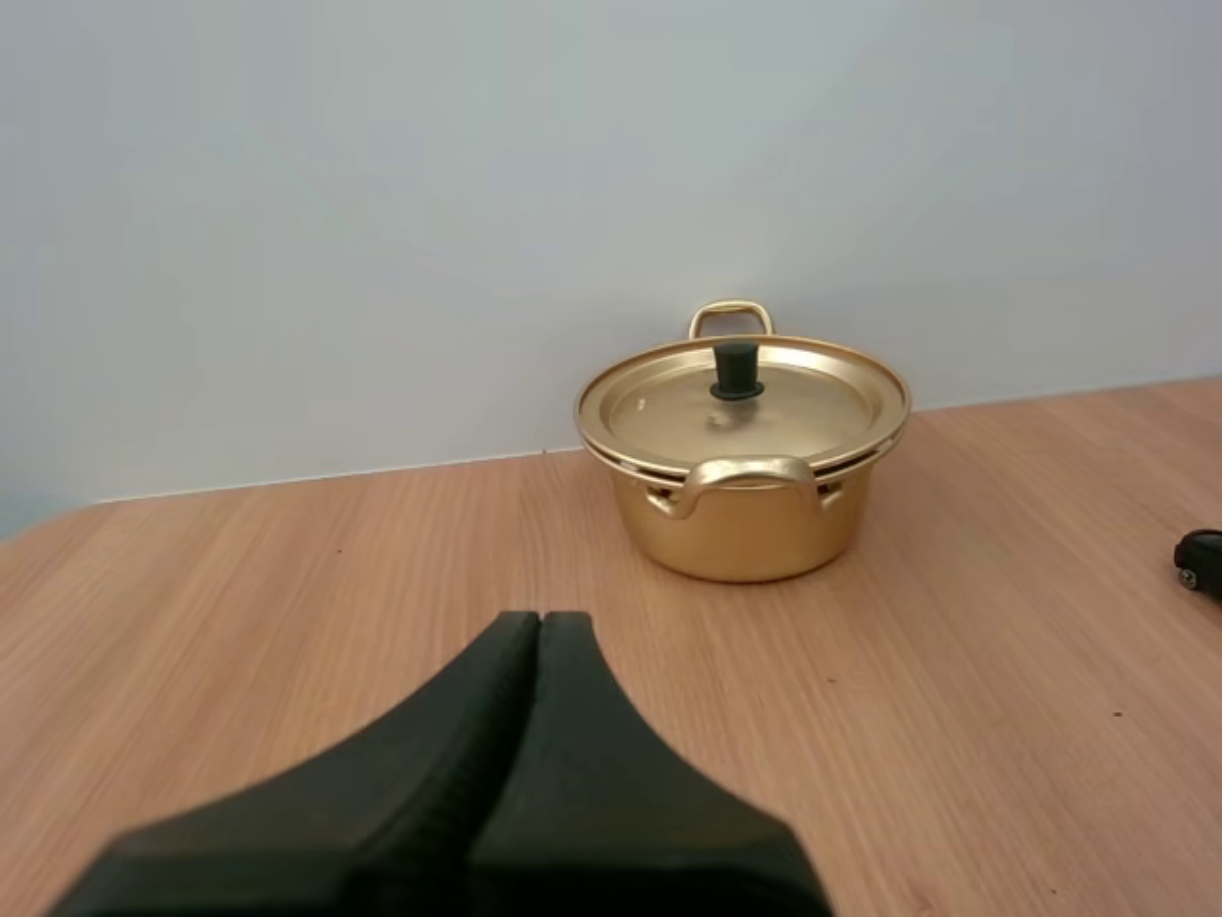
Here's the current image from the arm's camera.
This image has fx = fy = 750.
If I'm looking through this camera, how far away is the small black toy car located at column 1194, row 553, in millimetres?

approximately 330 mm

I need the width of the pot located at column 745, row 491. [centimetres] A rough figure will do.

approximately 16 cm

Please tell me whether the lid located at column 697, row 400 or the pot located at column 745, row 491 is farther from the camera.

the lid

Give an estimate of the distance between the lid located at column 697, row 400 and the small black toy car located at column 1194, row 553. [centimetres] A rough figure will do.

approximately 24 cm

